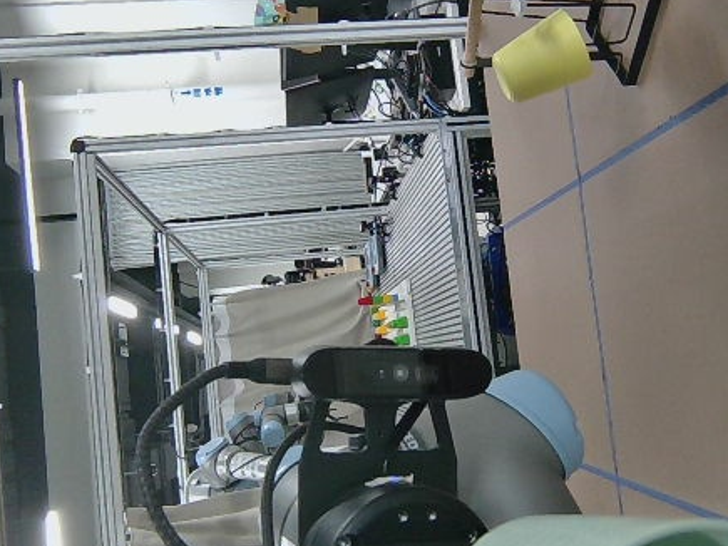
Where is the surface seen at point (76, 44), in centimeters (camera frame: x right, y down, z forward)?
(-50.1, -39.9, 139.5)

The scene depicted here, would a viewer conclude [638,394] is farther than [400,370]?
Yes

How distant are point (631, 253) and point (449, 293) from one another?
129.2 centimetres

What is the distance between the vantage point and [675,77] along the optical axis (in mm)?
760

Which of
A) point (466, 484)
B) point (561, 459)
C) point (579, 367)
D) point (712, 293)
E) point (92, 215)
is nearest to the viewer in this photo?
point (466, 484)

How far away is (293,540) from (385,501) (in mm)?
79

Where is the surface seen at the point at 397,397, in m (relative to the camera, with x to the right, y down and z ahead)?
(0.014, 0.054, 0.332)

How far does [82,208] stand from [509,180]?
1181 millimetres

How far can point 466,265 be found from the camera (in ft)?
6.84

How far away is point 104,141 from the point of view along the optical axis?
6.625 ft

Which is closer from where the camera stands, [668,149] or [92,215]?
[668,149]

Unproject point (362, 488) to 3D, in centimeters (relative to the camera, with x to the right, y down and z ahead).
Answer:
(-0.1, 9.3, 33.5)

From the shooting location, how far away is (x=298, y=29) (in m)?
1.41

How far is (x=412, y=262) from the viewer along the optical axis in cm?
268.9

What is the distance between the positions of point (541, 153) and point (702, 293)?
485 mm

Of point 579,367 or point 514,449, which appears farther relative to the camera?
point 579,367

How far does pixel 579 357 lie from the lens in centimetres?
110.6

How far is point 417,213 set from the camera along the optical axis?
99.31 inches

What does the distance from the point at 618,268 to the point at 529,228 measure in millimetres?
346

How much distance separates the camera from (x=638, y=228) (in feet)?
2.88

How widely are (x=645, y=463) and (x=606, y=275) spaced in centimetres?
23.8

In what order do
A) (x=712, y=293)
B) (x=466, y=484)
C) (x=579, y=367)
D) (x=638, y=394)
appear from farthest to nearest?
1. (x=579, y=367)
2. (x=638, y=394)
3. (x=712, y=293)
4. (x=466, y=484)

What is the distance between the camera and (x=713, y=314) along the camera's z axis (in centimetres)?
73.2
